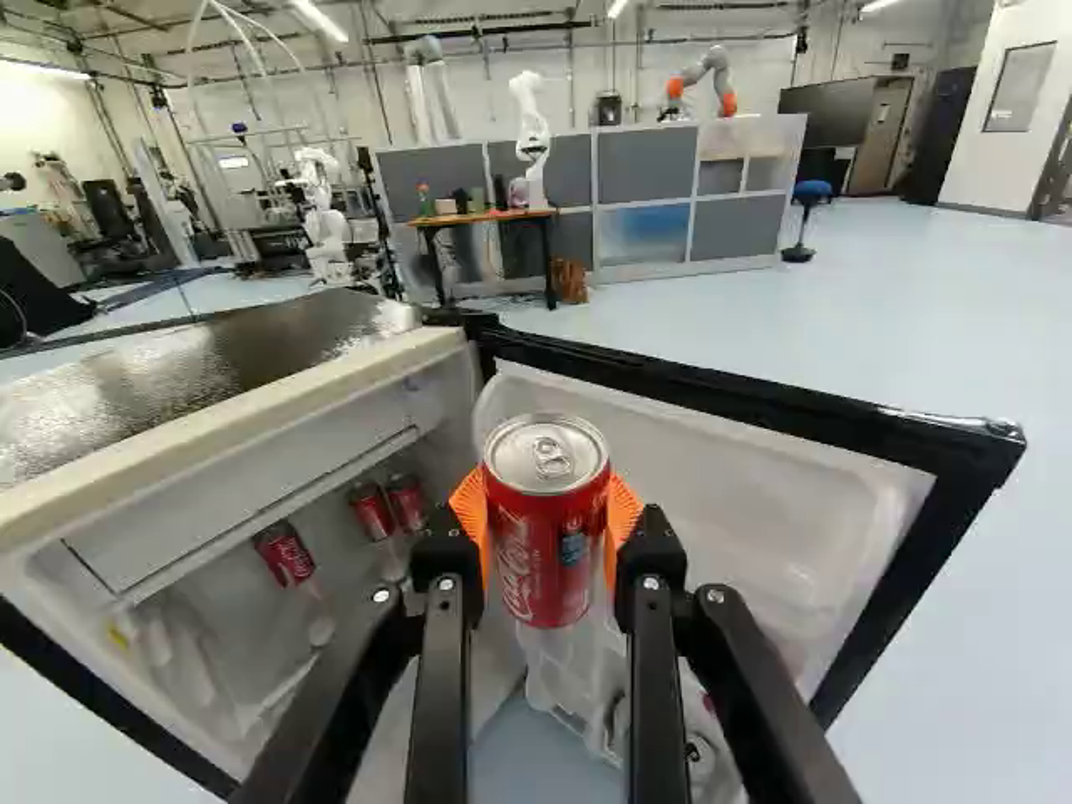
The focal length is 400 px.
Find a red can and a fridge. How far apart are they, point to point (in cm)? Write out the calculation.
Red can: pixel (365, 498), depth ≈ 68.3 cm
Fridge: pixel (154, 453), depth ≈ 28.9 cm
Gap across the image ≈ 11.3 cm
Depth gap = 68.3 - 28.9 = 39.4 cm
Distance = sqrt(gap across the image^2 + depth gap^2) = sqrt(11.3^2 + 39.4^2) = 41.0 cm
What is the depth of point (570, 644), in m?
0.64
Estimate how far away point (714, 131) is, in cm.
328.1
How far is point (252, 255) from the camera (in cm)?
494.9
